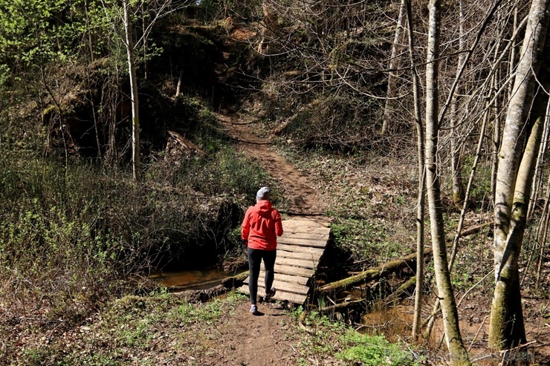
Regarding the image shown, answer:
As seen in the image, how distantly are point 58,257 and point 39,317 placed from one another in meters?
1.23

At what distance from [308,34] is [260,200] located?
10.6 m

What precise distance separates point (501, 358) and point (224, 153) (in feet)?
36.3

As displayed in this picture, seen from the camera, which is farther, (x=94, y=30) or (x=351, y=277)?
(x=94, y=30)

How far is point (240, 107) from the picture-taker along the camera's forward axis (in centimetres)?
2078

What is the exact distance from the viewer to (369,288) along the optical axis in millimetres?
7895

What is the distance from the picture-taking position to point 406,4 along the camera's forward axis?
449 centimetres

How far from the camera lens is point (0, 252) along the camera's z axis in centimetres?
652

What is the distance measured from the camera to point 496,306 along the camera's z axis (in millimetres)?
4762

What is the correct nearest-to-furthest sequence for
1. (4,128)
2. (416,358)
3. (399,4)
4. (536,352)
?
(416,358)
(536,352)
(4,128)
(399,4)

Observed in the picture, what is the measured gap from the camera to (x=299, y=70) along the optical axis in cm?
1923

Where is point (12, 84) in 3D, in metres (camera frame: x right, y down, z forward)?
(-9.28, -3.49, 12.95)

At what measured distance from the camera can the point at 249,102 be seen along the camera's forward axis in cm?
2092

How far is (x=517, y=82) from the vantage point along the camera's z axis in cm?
422

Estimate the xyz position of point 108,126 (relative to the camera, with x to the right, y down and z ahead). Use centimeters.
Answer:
(-552, -188, 1218)

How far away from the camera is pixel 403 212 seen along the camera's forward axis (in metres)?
10.6

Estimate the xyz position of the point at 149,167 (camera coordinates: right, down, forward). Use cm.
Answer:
(-406, -51, 1189)

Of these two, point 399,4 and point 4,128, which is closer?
point 4,128

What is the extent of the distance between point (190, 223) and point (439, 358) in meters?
6.74

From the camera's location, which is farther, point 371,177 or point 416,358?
point 371,177

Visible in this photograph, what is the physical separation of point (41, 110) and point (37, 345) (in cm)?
938

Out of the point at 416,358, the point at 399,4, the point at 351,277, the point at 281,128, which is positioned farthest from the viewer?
the point at 281,128

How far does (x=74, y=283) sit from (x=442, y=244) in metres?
5.58
